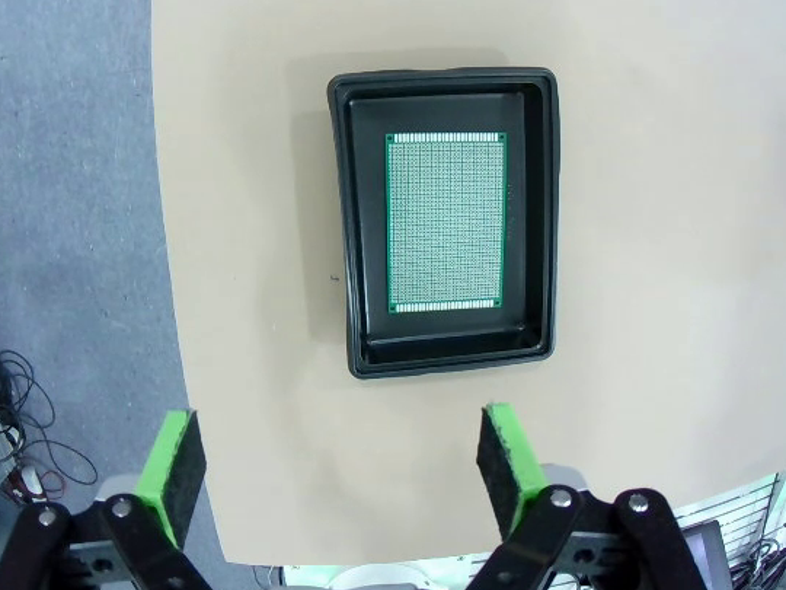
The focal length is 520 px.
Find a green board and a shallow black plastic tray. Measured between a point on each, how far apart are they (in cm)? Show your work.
Green board: pixel (446, 177), depth: about 33.0 cm
Shallow black plastic tray: pixel (513, 101), depth: about 31.5 cm
Difference in the image plane: about 6.5 cm
Depth difference = 33.0 - 31.5 = 1.5 cm
Total distance = sqrt(difference in the image plane^2 + depth difference^2) = sqrt(6.5^2 + 1.5^2) = 6.7 cm
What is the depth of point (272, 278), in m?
0.349
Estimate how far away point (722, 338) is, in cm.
36.9
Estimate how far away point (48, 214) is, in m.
1.219
